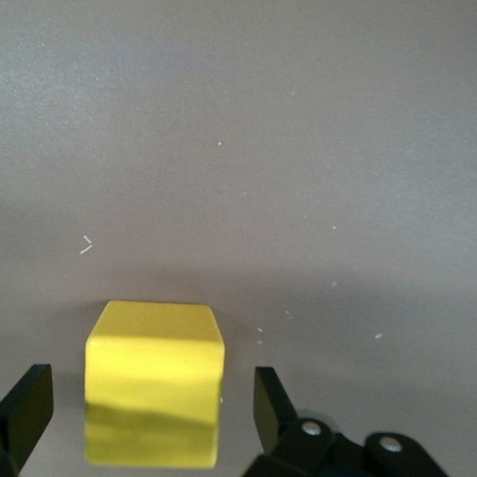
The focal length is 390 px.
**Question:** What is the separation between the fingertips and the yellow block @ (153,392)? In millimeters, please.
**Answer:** 27

